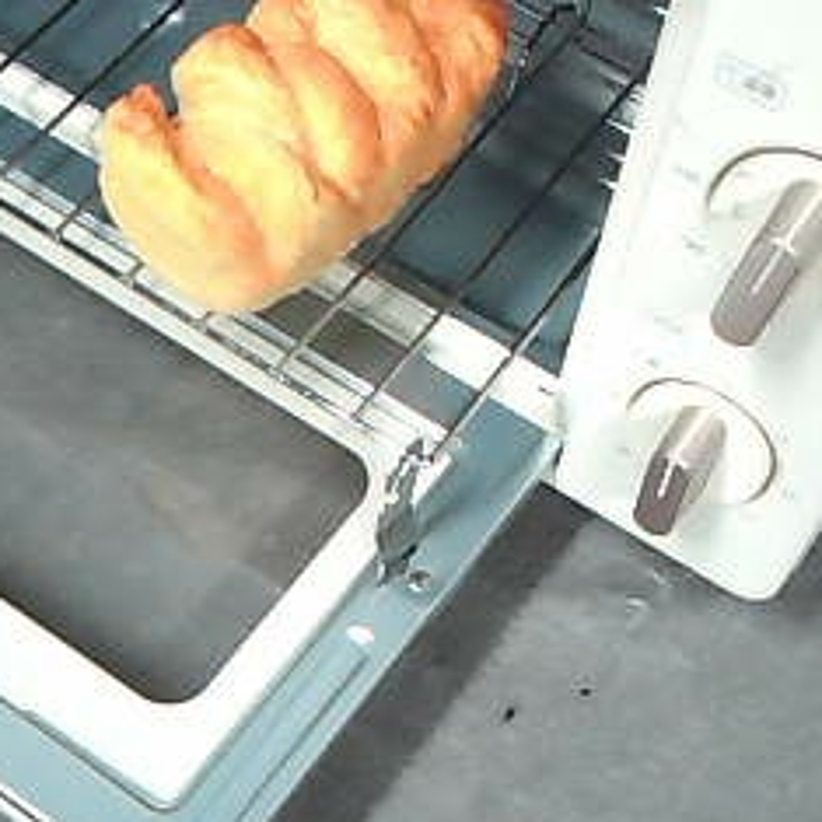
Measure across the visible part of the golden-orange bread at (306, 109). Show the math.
Real span ~ 5.6 cm
Opposite edges: (243, 26), (390, 217)
Span in pixels = sqrt((390 - 243)**2 + (217 - 26)**2) = 241 px
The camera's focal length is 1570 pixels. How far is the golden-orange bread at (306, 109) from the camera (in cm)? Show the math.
Distance from the camera = focal length * real span / span in pixels = 1570 * 5.6 / 241 = 36.5 cm
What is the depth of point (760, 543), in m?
0.385
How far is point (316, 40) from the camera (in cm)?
37.2
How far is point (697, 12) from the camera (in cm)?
28.1
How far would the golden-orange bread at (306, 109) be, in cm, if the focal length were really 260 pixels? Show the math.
Distance from the camera = focal length * real span / span in pixels = 260 * 5.6 / 241 = 6.0 cm
